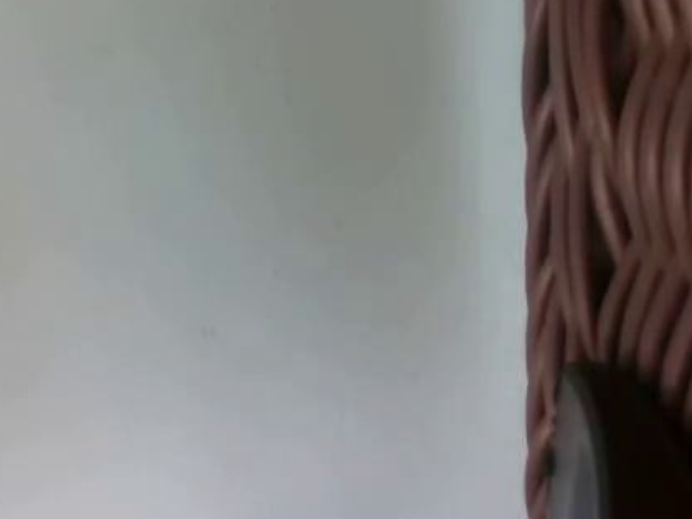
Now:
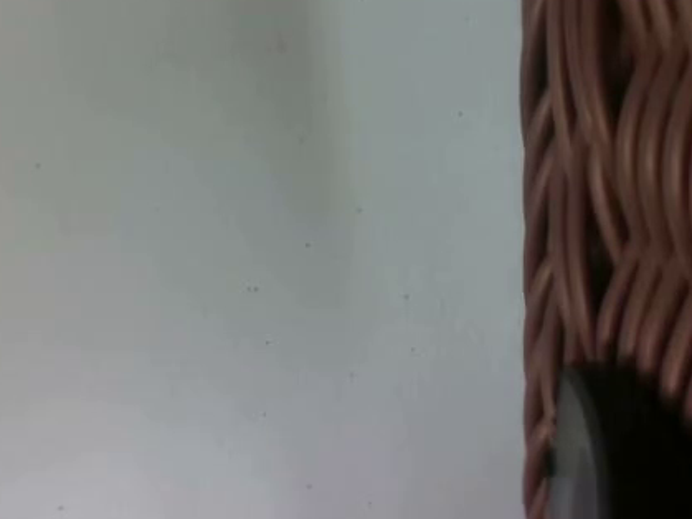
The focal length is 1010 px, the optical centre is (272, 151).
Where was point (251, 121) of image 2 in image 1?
[201, 122]
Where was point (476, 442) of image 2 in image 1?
[495, 490]
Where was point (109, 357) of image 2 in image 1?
[27, 443]
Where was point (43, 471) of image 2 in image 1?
out of view
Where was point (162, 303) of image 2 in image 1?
[94, 366]
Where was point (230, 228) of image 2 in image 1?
[179, 262]
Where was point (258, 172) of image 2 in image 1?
[213, 187]
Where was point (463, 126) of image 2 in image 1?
[469, 107]
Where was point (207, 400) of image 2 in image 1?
[159, 482]
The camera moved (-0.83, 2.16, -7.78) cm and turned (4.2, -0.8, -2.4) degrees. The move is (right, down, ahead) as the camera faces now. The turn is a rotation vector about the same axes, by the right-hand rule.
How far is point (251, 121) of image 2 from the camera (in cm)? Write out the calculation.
Match in image 1: (201, 122)
Lens distortion: small
With the camera's turn undone = (201, 122) rotated by (-4.2, 0.8, 2.4) degrees = (215, 193)
Disparity in y = 193 − 121 = 72 px
Pixels from centre = 193 − 151 = 42 px
Depth = (focal length × move down − pixels from centre × move ahead) ÷ disparity = (1010 × 2.16 − 42 × (-7.78)) ÷ 72 = (2181.6 − (-326.76)) ÷ 72 = 2508.36 ÷ 72 = 34.8 cm
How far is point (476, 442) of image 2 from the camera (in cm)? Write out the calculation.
Match in image 1: (495, 490)
Lens distortion: small
With the camera's turn undone = (495, 490) rotated by (-4.2, 0.8, 2.4) degrees = (500, 586)
Disparity in y = 586 − 442 = 144 px
Pixels from centre = 586 − 151 = 435 px
Depth = (focal length × move down − pixels from centre × move ahead) ÷ disparity = (1010 × 2.16 − 435 × (-7.78)) ÷ 144 = (2181.6 − (-3384.3)) ÷ 144 = 5565.9 ÷ 144 = 38.7 cm
